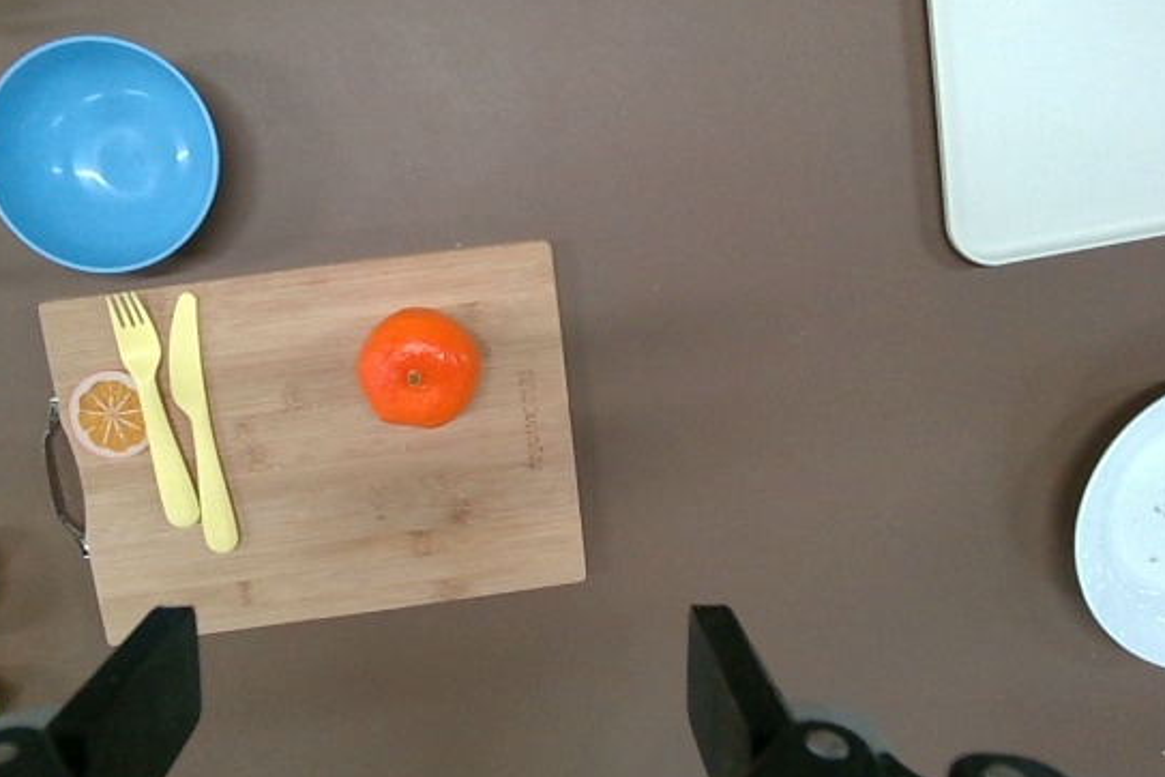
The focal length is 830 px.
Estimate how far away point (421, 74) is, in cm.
53.6
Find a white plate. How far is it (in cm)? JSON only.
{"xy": [1127, 516], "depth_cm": 60.2}
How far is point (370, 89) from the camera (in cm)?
53.5
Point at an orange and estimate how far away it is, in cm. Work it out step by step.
Location: (417, 363)
Endpoints: (359, 368), (479, 368)
Size in the image = 479 - 359 = 120 px
True size ≈ 7.2 cm
Distance = focal length * true size / size in the image = 830 * 7.2 / 120 = 49.8 cm
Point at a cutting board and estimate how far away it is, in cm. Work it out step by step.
Location: (365, 514)
Endpoints: (78, 473), (568, 411)
Size in the image = sqrt((568 - 78)^2 + (473 - 411)^2) = 494 px
True size ≈ 32.4 cm
Distance = focal length * true size / size in the image = 830 * 32.4 / 494 = 54.4 cm
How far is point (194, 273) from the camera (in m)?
0.543
